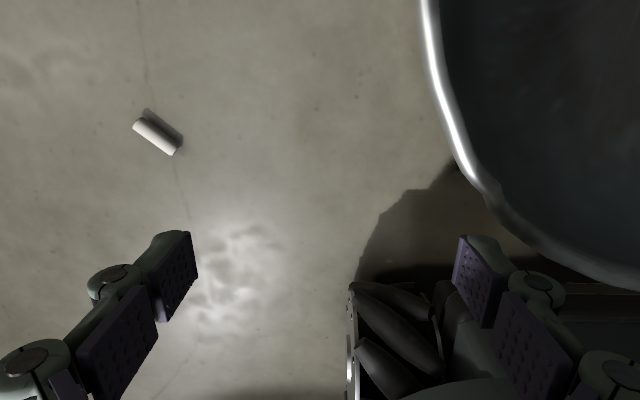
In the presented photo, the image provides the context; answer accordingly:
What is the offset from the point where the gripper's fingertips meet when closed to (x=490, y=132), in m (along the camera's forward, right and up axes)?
(0.072, 0.105, 0.065)

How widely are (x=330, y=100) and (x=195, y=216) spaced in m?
0.157

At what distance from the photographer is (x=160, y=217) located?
30.3 cm

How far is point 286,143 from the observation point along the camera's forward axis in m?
0.272

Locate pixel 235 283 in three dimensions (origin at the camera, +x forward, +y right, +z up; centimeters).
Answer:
(33.1, -8.3, -8.2)

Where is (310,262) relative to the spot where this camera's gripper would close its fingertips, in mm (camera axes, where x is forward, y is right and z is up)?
(180, -11, -37)

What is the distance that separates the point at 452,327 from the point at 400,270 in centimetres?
8.5

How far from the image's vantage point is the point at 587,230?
0.671 ft

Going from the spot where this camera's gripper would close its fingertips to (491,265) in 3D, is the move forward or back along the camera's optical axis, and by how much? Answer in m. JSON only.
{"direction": "back", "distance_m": 0.026}

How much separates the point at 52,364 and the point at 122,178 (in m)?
0.246

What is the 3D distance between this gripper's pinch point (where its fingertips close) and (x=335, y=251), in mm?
177

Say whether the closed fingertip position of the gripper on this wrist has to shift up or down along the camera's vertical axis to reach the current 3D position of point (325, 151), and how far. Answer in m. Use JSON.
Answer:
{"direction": "up", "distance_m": 0.062}

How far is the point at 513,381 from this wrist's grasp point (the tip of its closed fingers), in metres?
0.074

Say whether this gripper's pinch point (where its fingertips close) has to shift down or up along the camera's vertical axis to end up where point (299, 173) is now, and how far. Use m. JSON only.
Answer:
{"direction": "up", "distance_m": 0.045}

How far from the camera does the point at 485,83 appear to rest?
0.715ft

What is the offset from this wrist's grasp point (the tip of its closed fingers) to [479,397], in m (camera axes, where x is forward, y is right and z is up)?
(0.041, 0.083, -0.083)

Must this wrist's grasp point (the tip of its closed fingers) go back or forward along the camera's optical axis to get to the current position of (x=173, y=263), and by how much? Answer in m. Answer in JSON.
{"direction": "back", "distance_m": 0.018}

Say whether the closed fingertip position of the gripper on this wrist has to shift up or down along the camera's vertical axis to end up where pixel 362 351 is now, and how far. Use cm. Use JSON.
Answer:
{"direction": "down", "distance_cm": 8.0}

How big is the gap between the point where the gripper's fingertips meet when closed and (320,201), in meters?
0.156

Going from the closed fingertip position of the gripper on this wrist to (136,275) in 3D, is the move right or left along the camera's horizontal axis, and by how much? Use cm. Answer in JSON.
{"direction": "left", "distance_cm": 6.0}
